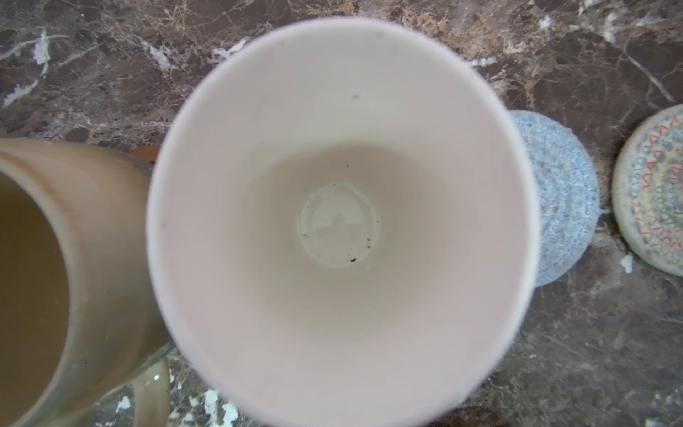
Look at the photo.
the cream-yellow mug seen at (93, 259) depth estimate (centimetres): 7.1
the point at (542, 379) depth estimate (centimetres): 16.0
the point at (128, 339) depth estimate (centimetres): 8.1
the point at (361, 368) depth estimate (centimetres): 6.4
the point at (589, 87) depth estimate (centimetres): 16.1
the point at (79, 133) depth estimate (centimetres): 16.7
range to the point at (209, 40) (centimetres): 16.6
